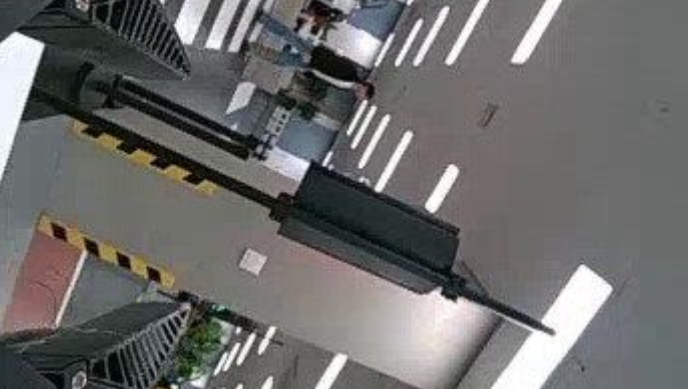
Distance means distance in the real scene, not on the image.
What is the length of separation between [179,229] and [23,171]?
71.2cm

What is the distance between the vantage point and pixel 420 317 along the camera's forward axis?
2.429 metres

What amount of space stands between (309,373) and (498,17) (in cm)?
426.4

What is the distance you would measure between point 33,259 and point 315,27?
18.220 feet

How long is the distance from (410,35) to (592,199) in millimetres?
6011

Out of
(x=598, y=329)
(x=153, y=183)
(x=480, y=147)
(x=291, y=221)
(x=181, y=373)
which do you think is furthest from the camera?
(x=181, y=373)

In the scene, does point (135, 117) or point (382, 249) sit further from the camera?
point (135, 117)

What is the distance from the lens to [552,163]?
2.726m

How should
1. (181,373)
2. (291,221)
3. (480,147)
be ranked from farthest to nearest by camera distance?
(181,373) → (480,147) → (291,221)

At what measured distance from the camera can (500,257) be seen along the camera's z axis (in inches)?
110.20

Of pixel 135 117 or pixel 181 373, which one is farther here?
pixel 181 373

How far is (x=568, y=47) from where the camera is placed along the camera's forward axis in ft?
10.346

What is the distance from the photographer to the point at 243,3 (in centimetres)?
379.9

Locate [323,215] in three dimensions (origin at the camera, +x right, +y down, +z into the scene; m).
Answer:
(-0.074, 0.078, 1.616)

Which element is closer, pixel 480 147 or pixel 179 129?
pixel 179 129

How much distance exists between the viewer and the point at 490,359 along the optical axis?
7.952ft

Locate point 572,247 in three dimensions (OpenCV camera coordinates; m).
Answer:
(1.186, 0.276, 2.245)

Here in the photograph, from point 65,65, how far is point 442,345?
2321 millimetres

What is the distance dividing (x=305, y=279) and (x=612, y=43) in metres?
2.372

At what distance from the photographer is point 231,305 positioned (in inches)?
91.81

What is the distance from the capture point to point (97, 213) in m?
2.174

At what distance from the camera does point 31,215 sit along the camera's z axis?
6.589 feet

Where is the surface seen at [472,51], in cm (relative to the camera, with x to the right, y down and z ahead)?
(150.0, -168.0, 504.8)
